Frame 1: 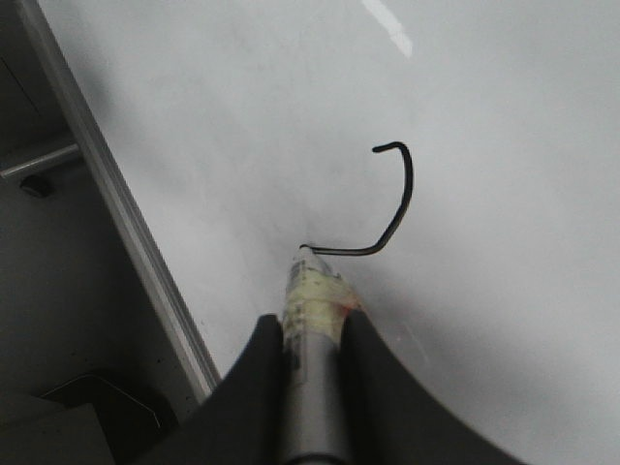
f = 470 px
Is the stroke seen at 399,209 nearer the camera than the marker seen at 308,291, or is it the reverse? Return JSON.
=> {"estimate": "marker"}
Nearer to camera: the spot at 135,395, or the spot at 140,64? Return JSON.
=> {"estimate": "spot at 140,64"}
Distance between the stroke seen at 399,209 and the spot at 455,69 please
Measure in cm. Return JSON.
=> {"estimate_cm": 5.2}
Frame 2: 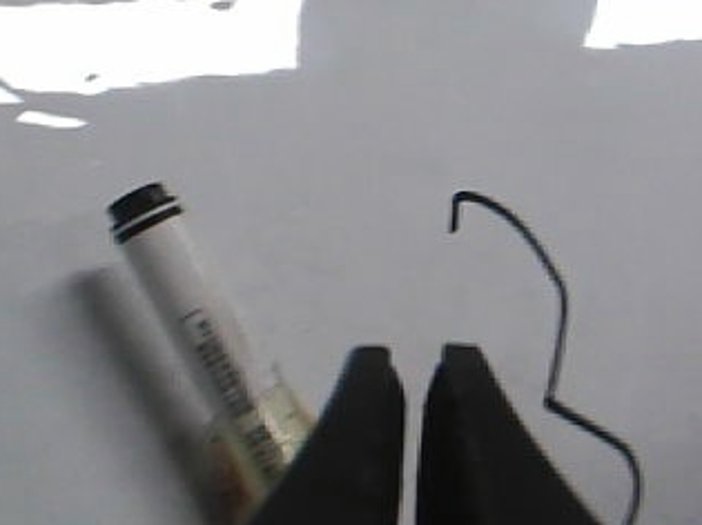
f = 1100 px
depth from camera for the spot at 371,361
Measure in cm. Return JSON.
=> {"estimate_cm": 10.9}
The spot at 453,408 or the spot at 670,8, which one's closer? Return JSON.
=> {"estimate": "spot at 453,408"}
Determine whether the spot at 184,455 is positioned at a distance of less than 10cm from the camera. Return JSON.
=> {"estimate": false}
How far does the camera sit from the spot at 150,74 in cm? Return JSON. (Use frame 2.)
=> {"estimate_cm": 26.7}
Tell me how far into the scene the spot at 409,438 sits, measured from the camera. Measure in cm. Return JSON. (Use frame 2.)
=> {"estimate_cm": 25.3}
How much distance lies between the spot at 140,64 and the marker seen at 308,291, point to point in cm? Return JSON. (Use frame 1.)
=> {"estimate_cm": 19.2}
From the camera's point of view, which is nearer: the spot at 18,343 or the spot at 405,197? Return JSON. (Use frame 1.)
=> {"estimate": "spot at 405,197"}
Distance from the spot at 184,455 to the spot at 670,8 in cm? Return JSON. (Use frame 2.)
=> {"estimate_cm": 23.0}
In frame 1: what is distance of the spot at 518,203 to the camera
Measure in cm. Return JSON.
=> {"estimate_cm": 15.4}
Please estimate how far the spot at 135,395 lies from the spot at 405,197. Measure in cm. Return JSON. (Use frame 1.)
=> {"estimate_cm": 105.5}
